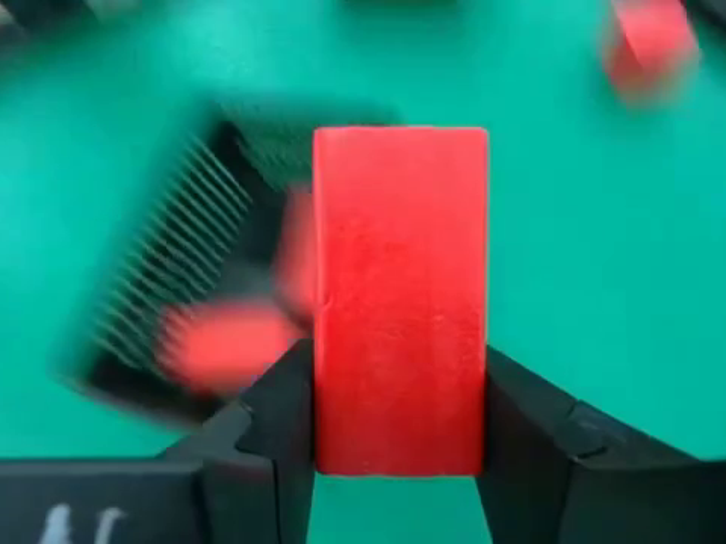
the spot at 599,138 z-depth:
0.25 metres
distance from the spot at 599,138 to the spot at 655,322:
0.10 metres
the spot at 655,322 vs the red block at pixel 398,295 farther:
The spot at 655,322
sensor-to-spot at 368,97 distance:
0.28 metres
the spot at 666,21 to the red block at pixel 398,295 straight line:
0.27 metres
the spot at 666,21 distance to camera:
0.26 metres
